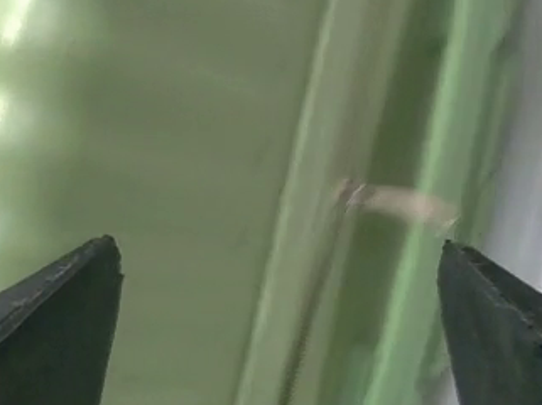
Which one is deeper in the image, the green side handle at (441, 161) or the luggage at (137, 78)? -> The green side handle is the more distant one.
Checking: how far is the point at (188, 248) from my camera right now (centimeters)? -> It's 21.7cm away.
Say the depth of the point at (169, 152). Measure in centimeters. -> 20.6cm.
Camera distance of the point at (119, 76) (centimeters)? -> I'd estimate 19.4cm.
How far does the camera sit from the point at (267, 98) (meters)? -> The camera is 0.224m from the point at (267, 98).
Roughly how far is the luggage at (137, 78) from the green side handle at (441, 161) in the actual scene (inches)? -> It comes to 5.2in.
